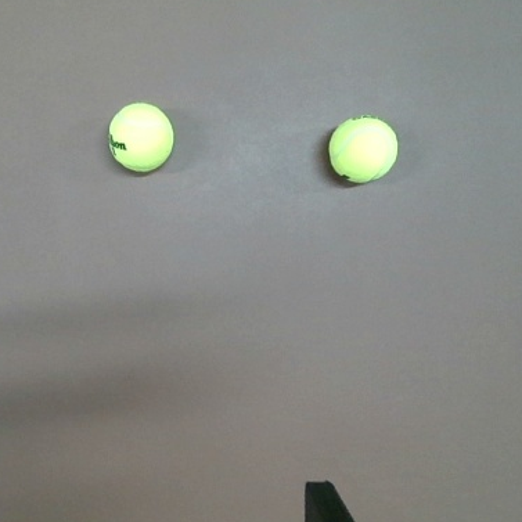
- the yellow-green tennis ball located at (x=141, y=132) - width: 6.5 cm
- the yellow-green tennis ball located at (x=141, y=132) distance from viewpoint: 53.8 cm
